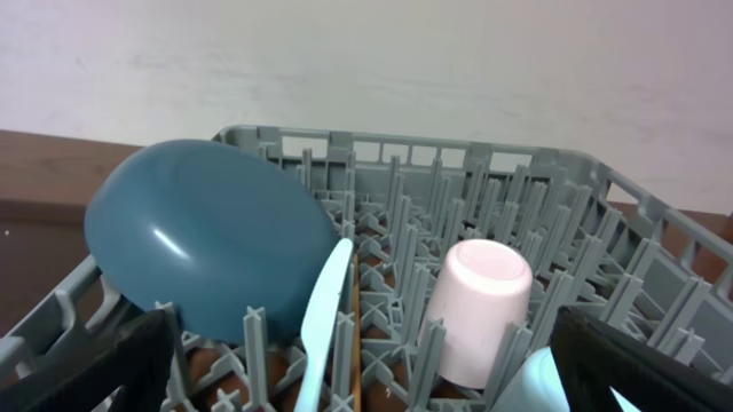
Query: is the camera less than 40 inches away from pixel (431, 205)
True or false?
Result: true
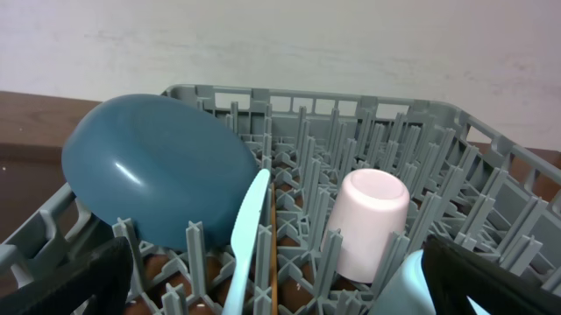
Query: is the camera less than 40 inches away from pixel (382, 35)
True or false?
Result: true
